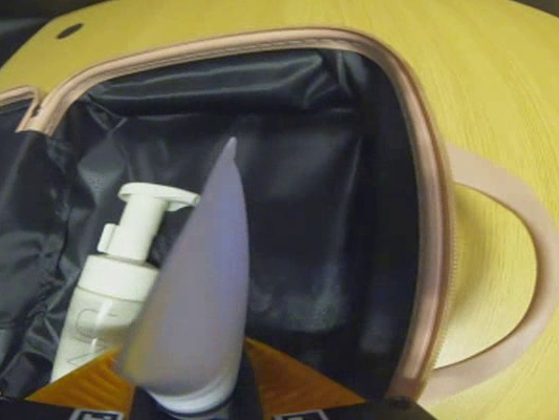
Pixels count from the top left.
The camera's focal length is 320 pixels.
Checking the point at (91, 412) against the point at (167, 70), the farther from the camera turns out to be the point at (167, 70).
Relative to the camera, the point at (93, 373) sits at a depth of 8.6 cm.
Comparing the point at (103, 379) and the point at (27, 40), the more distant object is the point at (27, 40).
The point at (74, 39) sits 42.2 cm from the camera.
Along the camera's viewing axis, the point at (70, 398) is 6.5 cm out.
